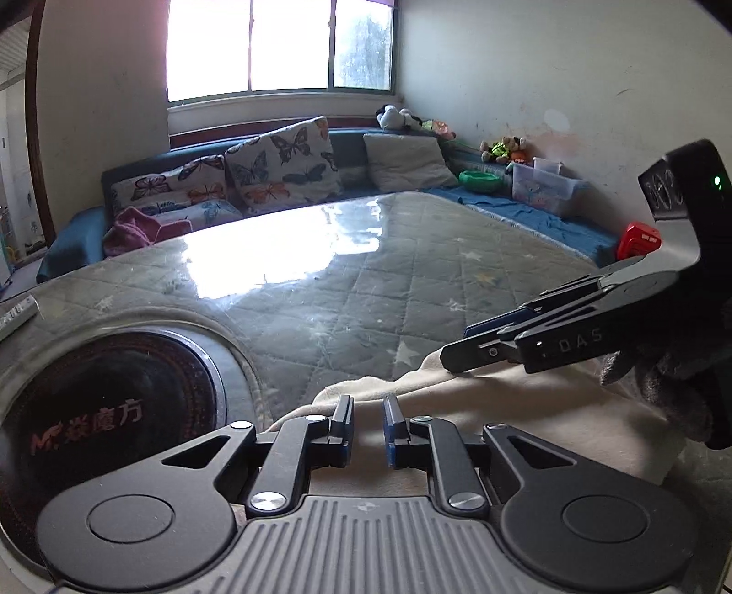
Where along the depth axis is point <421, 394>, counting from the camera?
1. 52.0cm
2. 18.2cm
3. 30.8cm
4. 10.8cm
2
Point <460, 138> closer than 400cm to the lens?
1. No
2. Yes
2
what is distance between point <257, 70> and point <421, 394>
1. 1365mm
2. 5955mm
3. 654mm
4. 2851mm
4
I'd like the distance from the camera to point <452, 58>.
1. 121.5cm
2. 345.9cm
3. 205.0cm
3
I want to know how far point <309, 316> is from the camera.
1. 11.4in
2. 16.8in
1
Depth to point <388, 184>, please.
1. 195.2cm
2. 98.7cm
1
